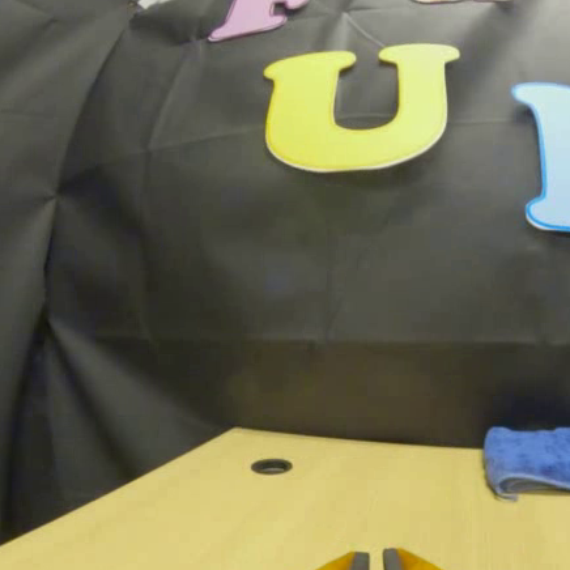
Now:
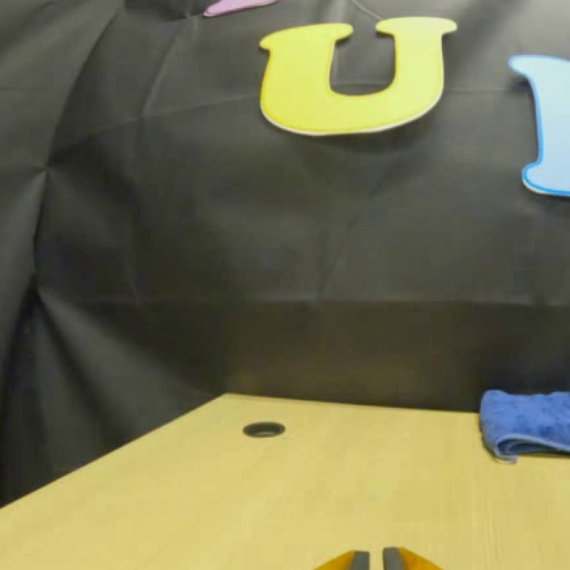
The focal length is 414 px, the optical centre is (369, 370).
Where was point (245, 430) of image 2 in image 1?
[253, 466]
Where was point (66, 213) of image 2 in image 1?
[75, 244]
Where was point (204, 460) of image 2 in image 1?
[213, 495]
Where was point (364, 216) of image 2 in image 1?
[369, 254]
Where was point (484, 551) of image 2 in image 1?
out of view
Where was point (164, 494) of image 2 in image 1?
[174, 531]
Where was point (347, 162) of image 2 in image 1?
[352, 200]
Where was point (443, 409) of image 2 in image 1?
[449, 446]
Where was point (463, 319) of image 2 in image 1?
[467, 357]
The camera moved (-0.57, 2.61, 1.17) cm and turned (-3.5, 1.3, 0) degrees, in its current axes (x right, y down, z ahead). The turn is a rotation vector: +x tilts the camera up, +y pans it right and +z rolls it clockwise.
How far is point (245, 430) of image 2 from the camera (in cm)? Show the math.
In image 1: (253, 466)
Lens distortion: too large to triangulate
Depth ≈ 54.5 cm
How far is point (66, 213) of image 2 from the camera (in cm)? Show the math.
In image 1: (75, 244)
Lens distortion: too large to triangulate
Depth ≈ 57.0 cm
